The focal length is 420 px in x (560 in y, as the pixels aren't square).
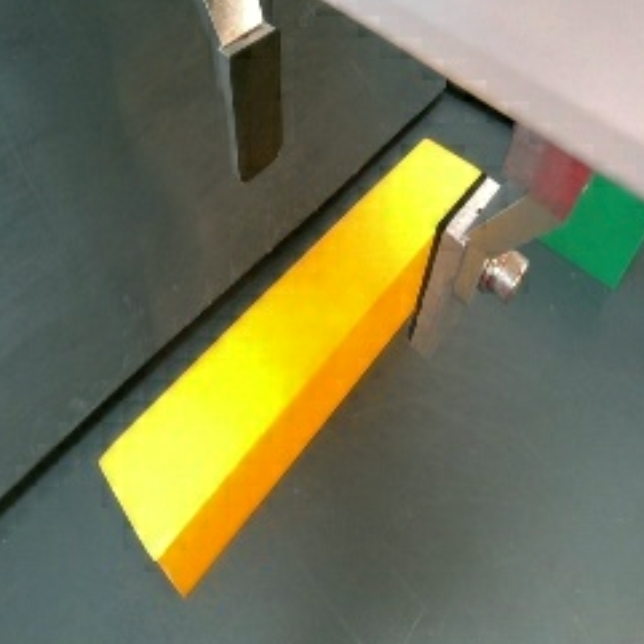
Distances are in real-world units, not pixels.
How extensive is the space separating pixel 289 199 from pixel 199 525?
14.6 cm

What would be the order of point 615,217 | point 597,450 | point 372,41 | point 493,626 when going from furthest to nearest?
point 372,41, point 615,217, point 597,450, point 493,626

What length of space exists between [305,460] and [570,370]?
131 millimetres

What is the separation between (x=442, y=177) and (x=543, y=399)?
0.308 ft

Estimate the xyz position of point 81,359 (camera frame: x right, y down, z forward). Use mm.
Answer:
(-107, 12, 181)

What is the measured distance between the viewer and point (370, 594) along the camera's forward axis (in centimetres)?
15.7

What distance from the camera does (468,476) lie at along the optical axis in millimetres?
178

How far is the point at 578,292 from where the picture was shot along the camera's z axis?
0.744 ft

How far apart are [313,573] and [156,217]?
0.14 meters

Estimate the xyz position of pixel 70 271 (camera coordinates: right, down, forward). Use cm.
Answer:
(-11.1, -1.7, 17.9)

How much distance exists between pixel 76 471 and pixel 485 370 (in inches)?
7.51

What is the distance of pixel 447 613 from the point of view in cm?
15.4

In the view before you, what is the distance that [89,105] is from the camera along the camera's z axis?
18.3cm

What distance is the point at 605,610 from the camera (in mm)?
154

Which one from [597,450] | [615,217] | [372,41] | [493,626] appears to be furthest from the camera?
[372,41]

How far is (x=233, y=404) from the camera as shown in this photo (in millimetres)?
153

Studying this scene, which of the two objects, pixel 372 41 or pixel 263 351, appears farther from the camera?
pixel 372 41

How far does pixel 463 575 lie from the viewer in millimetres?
160

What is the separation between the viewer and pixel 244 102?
0.499 ft

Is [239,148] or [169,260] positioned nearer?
[239,148]

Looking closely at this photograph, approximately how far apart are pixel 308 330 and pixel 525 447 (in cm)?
10.3

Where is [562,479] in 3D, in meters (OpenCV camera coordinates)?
(0.100, 0.049, 0.177)
